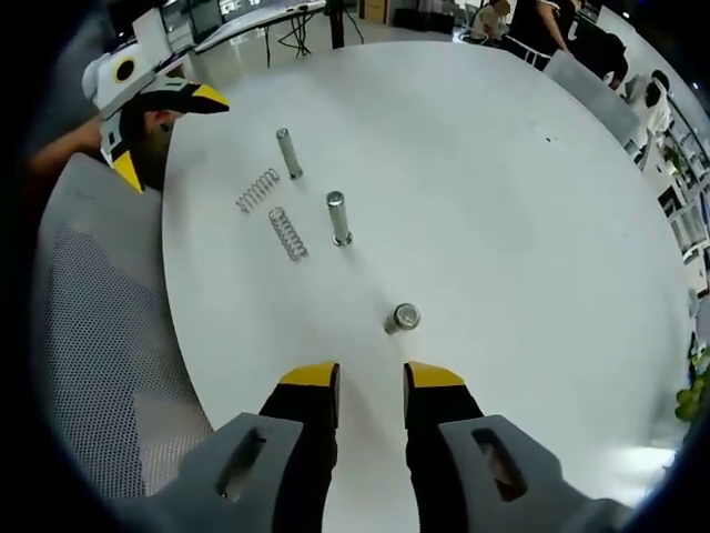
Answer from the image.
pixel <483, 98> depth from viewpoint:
12 inches
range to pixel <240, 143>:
10 inches
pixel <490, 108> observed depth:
12 inches
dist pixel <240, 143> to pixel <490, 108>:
16 inches
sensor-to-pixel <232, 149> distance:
10 inches
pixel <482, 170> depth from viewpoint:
9 inches
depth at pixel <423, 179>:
9 inches
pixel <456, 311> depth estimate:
7 inches
